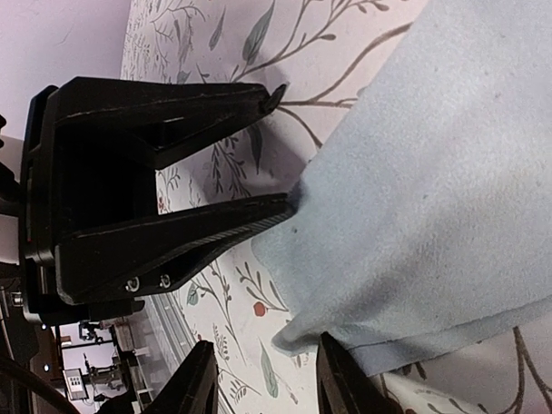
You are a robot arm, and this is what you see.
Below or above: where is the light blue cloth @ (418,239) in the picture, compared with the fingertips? above
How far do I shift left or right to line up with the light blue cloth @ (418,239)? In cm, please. 3.3 cm right
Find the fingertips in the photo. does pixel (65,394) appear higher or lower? lower
